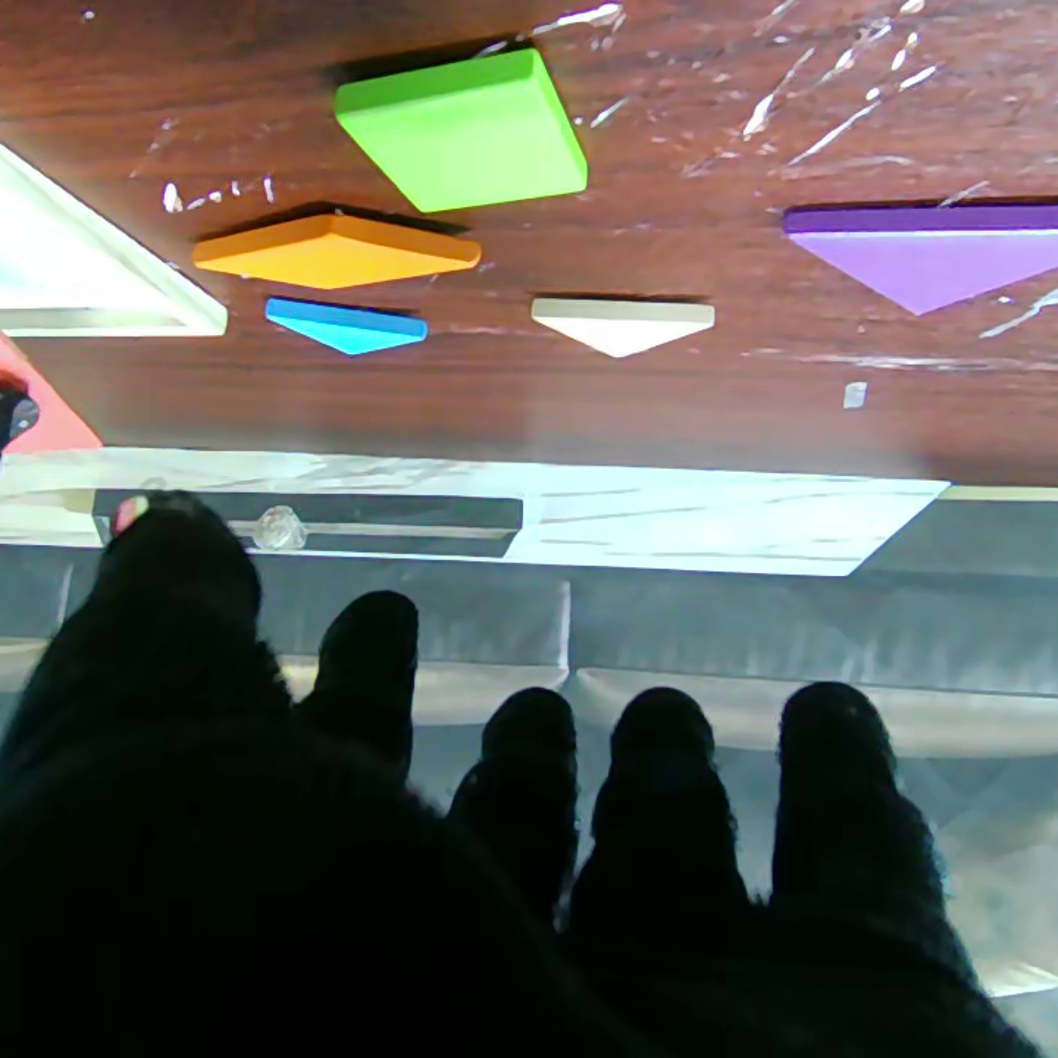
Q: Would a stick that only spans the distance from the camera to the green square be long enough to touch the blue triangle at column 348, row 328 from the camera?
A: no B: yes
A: A
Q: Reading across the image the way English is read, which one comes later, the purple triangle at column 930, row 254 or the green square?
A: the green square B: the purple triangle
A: B
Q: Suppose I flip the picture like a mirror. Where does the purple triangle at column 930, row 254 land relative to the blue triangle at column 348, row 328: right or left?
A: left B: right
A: A
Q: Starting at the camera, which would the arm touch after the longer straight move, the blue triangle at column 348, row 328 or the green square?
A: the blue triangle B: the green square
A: A
